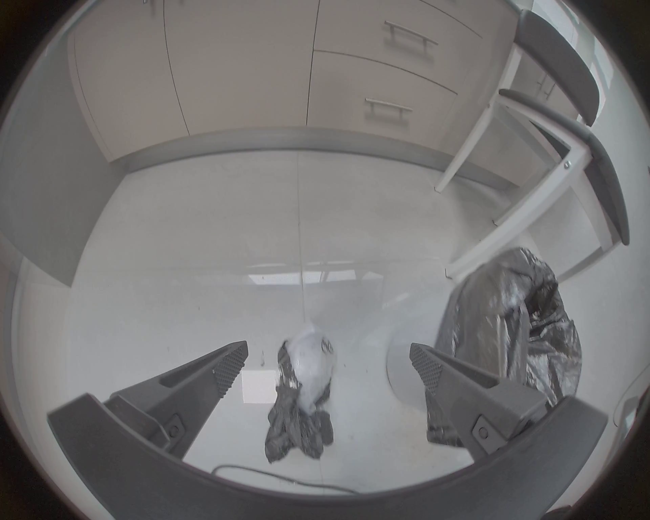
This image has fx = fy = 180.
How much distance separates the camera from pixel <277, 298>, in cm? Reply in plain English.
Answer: The distance from the camera to pixel <277, 298> is 32.7 centimeters.
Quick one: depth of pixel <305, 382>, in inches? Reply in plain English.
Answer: The distance between the lens and pixel <305, 382> is 8.3 inches.
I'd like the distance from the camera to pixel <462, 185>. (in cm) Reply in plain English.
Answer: Looking through the camera, pixel <462, 185> is about 65.1 centimeters away.
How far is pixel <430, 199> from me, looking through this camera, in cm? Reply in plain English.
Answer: The estimated depth of pixel <430, 199> from the camera is 54.6 centimeters.
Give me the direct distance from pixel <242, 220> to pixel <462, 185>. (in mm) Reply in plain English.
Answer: The real-world distance between pixel <242, 220> and pixel <462, 185> is approximately 919 millimeters.
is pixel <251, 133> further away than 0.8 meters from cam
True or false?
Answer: false
